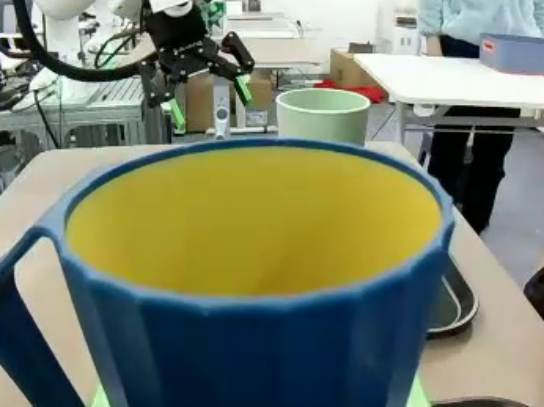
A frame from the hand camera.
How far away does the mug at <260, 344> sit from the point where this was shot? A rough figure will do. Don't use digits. Seven centimetres
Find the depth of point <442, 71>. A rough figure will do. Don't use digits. One hundred fifty-six centimetres
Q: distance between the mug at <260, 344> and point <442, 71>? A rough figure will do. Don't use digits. One hundred sixty-two centimetres
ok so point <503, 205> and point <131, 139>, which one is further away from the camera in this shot Point <503, 205>
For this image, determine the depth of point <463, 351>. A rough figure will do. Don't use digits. Forty-four centimetres
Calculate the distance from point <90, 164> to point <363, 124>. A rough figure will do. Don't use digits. Forty-eight centimetres
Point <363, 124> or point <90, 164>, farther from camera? Point <90, 164>
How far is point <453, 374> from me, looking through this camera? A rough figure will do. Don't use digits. Forty-one centimetres
